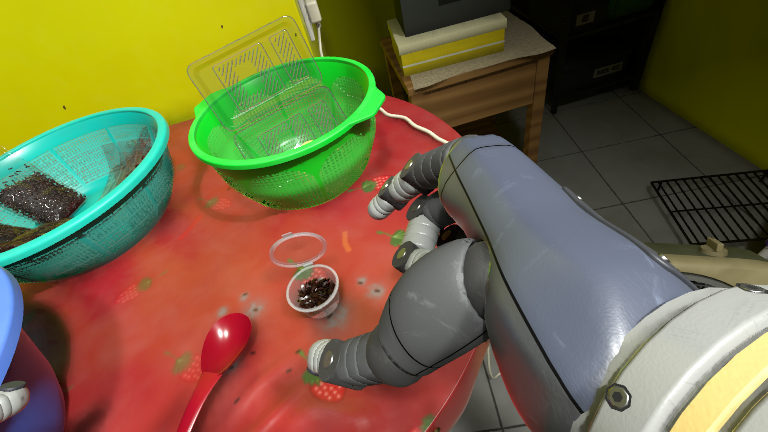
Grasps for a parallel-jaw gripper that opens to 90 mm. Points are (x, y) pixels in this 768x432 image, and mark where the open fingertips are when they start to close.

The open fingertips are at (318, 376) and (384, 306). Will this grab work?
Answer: No

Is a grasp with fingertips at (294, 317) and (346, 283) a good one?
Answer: Yes

